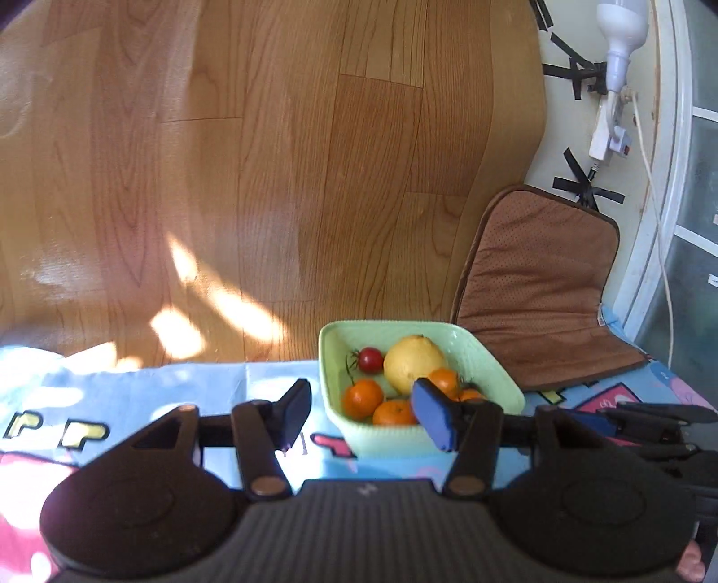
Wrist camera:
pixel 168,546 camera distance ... 0.038 m
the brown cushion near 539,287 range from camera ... 0.478 m
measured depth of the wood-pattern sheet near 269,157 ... 0.294 m
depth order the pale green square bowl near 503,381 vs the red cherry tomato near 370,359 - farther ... the red cherry tomato
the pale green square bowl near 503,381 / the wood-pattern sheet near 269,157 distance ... 0.311 m
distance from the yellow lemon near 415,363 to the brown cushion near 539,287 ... 0.295 m
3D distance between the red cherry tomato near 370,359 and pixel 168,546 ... 0.315 m
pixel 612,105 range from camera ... 0.332 m
